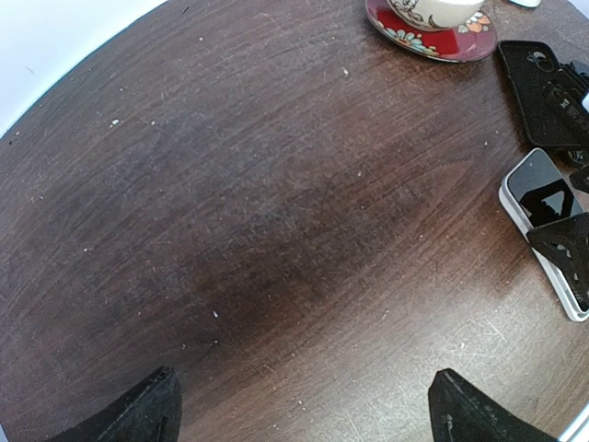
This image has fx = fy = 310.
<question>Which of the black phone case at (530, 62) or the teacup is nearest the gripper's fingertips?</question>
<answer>The teacup.</answer>
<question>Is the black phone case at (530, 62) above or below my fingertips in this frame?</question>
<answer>Above.</answer>
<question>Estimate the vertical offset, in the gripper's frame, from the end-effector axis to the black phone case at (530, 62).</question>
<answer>0.159 m up.</answer>
